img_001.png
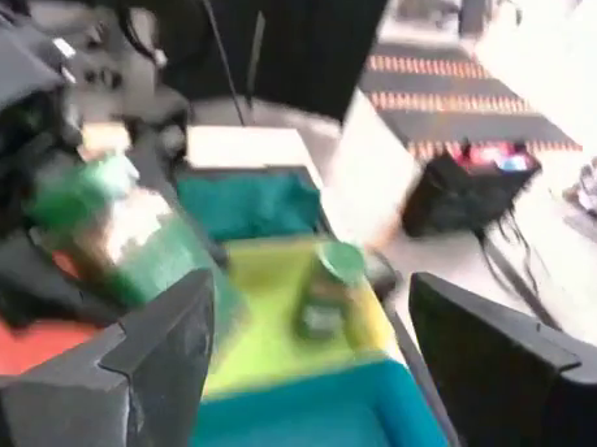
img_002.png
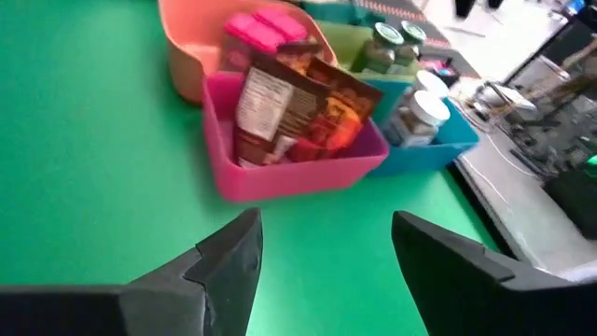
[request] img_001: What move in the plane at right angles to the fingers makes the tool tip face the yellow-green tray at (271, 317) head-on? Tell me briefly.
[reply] Approximately 0.7 inches to the left and 7.3 inches down.
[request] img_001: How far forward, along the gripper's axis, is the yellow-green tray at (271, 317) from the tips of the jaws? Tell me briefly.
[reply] About 10.2 inches, forward only.
